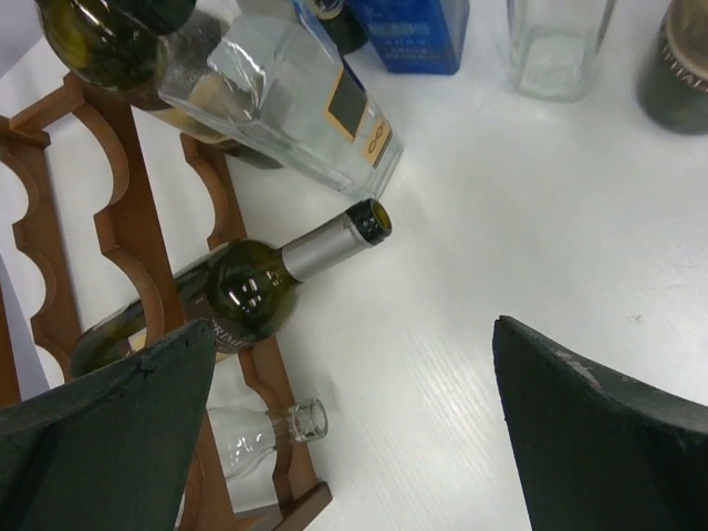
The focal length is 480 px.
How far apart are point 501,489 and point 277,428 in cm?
16.9

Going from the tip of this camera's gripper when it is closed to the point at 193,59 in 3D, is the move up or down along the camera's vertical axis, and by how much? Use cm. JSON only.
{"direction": "up", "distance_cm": 10.1}

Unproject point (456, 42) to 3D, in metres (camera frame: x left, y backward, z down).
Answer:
(-0.074, -0.344, -0.161)

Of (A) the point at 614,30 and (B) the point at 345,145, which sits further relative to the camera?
(A) the point at 614,30

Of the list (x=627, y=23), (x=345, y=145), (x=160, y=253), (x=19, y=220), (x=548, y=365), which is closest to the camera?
(x=548, y=365)

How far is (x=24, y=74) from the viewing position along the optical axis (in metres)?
0.533

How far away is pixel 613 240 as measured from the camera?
32.5cm

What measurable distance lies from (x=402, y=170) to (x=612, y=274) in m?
0.170

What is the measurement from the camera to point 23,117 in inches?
18.51

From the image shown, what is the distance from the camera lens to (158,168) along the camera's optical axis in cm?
46.3

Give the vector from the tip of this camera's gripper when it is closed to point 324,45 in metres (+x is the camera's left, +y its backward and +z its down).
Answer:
(0.013, -0.075, -0.122)

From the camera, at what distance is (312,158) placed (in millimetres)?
257

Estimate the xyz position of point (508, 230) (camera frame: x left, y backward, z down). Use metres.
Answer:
(-0.113, -0.350, -0.026)

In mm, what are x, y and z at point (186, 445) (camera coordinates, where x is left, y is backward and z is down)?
(43, -124, 47)

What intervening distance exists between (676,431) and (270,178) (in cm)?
38.8

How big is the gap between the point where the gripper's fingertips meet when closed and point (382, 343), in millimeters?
232

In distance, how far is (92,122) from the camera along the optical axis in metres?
0.303

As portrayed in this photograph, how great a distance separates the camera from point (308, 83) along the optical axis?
22.3 centimetres

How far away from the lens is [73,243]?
0.491 meters

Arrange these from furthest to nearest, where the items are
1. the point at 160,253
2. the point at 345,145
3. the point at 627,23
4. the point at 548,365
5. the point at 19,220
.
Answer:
the point at 19,220 > the point at 627,23 > the point at 160,253 > the point at 345,145 > the point at 548,365

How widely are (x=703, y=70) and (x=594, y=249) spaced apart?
12.8 cm

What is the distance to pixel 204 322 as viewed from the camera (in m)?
0.144

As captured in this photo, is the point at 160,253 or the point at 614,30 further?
the point at 614,30

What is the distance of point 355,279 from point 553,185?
16.4 cm

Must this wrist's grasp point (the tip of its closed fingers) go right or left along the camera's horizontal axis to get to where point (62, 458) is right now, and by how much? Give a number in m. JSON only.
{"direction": "left", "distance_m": 0.043}

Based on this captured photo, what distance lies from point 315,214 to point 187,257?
0.133 metres
